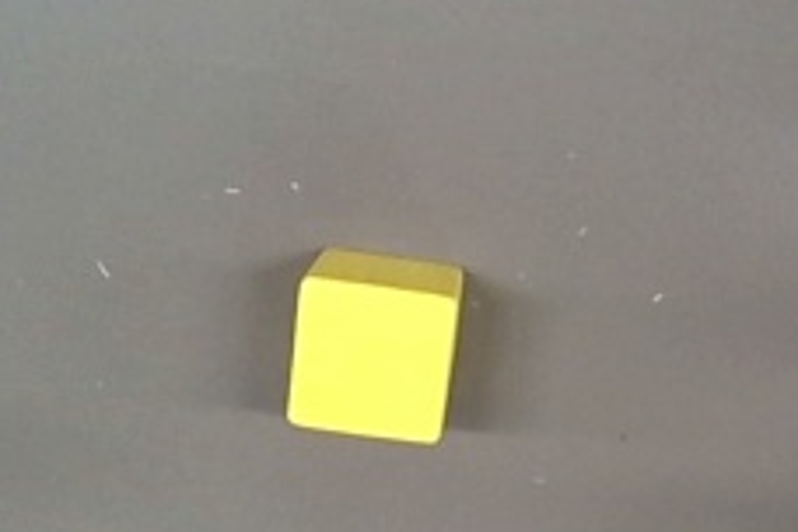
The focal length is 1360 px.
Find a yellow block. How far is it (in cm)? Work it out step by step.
Pixel: (372, 355)
Endpoints: (362, 435), (386, 255)
Span in pixels = √((386 − 362)² + (435 − 255)²) = 182 px
Actual span ≈ 6.1 cm
Depth = focal length × actual span ÷ span in pixels = 1360 × 6.1 ÷ 182 = 45.6 cm
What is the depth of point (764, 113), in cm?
45.6
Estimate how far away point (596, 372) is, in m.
0.479
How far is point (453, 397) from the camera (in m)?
0.481
